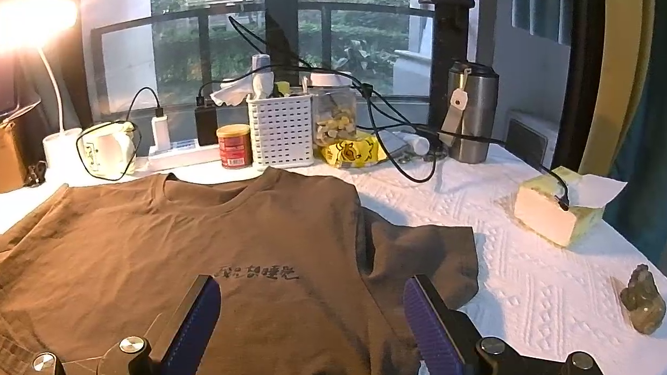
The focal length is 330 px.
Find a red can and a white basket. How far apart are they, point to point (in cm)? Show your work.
Red can: pixel (233, 139), depth ≈ 51.3 cm
White basket: pixel (281, 124), depth ≈ 49.3 cm
Gap in the image plane ≈ 8.0 cm
Depth gap = 51.3 - 49.3 = 2.0 cm
Distance = √(gap in the image plane² + depth gap²) = √(8.0² + 2.0²) = 8.2 cm
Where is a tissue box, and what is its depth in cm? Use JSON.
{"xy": [538, 209], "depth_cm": 31.7}
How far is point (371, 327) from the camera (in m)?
0.225
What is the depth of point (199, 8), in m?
0.558
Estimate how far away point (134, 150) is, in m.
0.493
